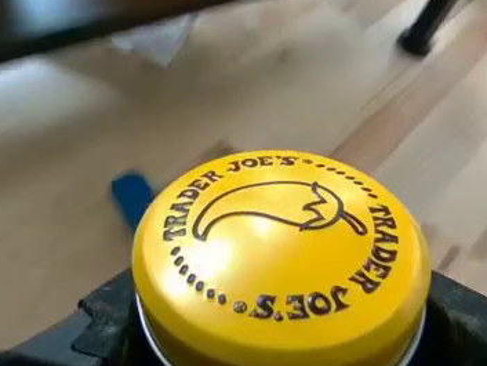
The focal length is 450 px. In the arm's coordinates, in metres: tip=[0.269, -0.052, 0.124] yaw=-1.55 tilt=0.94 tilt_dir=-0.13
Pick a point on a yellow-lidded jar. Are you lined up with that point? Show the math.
Yellow-lidded jar: pixel (280, 270)
Spot straight below the gripper: (266, 268)
Gap right in the picture ≈ -0.008 m (as if seen from straight overhead; perspective puts the point's pixel right of the landing spot)
Gap up in the picture ≈ -0.017 m
Picture right, in the arm's axes = (cos(yaw), sin(yaw)) = (cos(-1.55), sin(-1.55)) = (0.021, -1.000)
Picture up, in the arm's axes = (-sin(yaw), cos(yaw)) = (1.000, 0.021)
Move = gap right × picture right + gap up × picture up = -0.008 × (0.021, -1.000) + (-0.017) × (1.000, 0.021) = (-0.017, 0.008) m
Target = tip + move = (0.269, -0.052) + (-0.017, 0.008) = (0.252, -0.044) m
Length of the move = √((-0.017)² + 0.008²) = 0.019 m
Lined up (within 0.02 m)? 0.019 < 0.02, so yes
